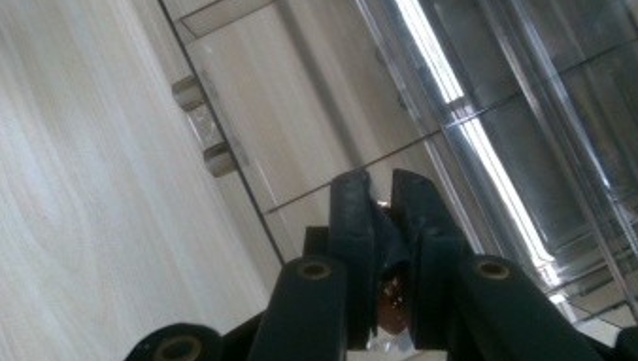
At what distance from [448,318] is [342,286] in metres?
0.025

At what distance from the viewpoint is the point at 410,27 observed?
222mm

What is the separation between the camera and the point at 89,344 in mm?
218

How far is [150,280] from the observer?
0.219 metres

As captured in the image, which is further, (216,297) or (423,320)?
(216,297)

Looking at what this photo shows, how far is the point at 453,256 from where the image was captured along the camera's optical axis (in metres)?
0.078

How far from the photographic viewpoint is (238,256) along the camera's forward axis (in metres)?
0.219

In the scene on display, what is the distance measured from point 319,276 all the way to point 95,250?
188mm

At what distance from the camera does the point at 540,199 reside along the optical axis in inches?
8.73

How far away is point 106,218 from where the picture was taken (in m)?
0.219

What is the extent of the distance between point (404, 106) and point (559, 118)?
109 mm

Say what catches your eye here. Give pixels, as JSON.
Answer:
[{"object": "clear compartment box", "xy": [523, 99]}]

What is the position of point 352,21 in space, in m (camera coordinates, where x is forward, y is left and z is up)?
(0.222, -0.018, 0.086)

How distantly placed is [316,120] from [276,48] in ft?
0.145

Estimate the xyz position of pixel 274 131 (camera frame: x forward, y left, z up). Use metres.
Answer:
(0.221, 0.023, 0.026)

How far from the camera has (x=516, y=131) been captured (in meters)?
0.222
